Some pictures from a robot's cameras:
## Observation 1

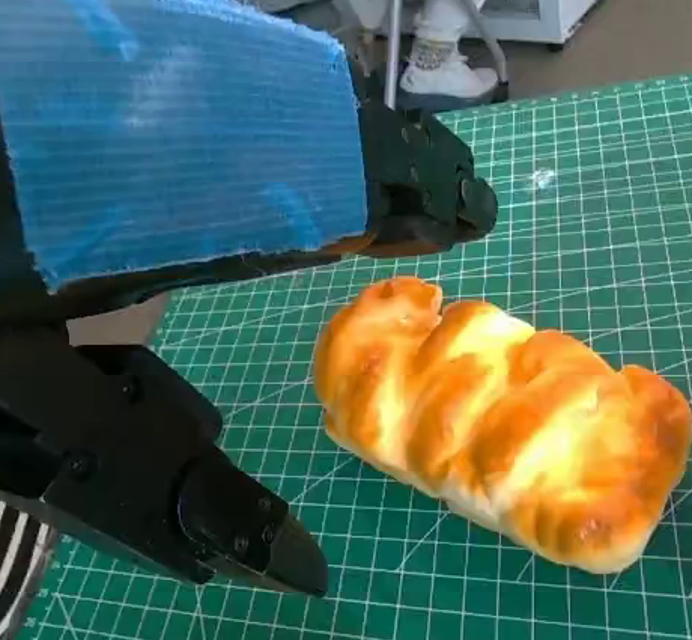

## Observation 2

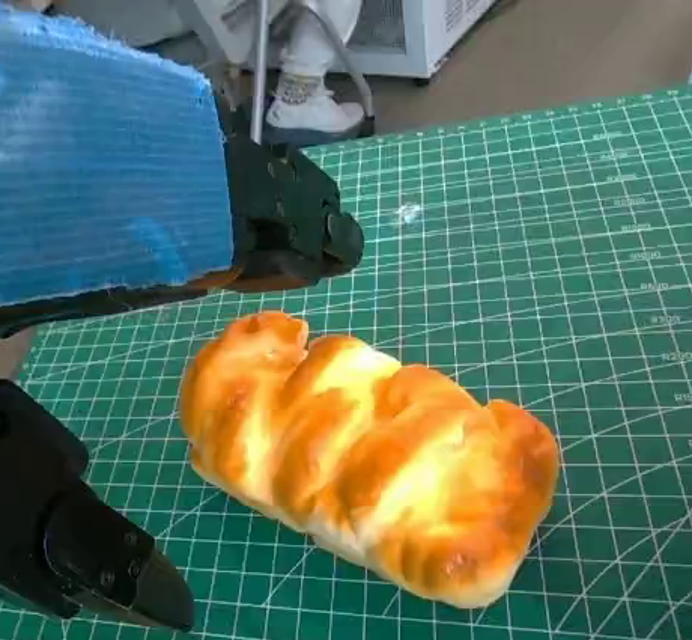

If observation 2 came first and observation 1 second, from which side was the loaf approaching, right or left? left
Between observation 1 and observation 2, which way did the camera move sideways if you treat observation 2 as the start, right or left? left
